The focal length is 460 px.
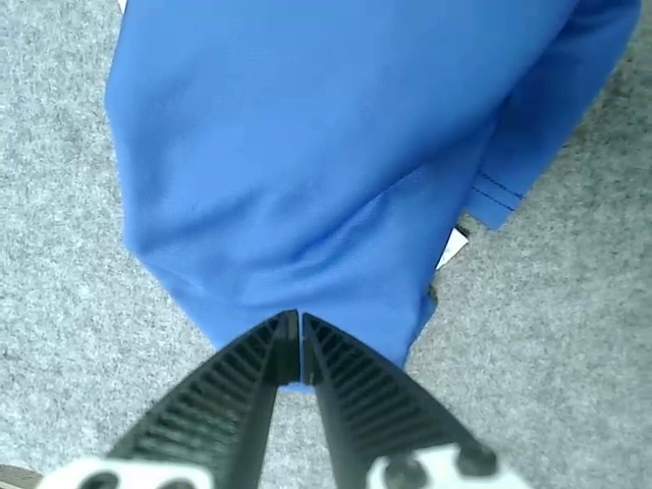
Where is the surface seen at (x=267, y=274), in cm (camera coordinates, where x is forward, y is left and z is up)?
(22.2, 2.8, -1.4)

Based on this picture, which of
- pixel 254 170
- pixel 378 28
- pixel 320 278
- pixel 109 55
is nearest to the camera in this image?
pixel 378 28

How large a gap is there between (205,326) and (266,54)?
0.463ft

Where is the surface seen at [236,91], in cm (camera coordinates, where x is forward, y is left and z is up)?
(18.0, 3.4, 6.0)

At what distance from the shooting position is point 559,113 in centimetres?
19.3

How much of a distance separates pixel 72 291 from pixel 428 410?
262 mm

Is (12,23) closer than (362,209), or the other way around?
(362,209)

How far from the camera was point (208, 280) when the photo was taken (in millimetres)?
226

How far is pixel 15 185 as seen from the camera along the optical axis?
0.280 meters

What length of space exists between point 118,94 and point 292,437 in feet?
0.666

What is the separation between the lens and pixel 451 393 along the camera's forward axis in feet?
0.796

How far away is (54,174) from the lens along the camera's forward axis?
0.895 ft

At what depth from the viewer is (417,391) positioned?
9.6cm

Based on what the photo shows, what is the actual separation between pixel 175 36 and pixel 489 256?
16.9 cm

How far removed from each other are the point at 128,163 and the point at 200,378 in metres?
0.119

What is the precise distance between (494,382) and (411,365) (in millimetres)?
42

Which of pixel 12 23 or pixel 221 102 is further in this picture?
pixel 12 23

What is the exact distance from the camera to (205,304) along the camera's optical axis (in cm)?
23.6

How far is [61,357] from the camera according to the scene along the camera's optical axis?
0.296 metres

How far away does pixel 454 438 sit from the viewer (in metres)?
0.084

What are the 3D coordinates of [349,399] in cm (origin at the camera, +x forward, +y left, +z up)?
(9.7, -0.5, -3.3)

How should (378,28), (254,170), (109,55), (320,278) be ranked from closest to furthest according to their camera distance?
(378,28) < (254,170) < (320,278) < (109,55)

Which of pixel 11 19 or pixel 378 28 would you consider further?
pixel 11 19
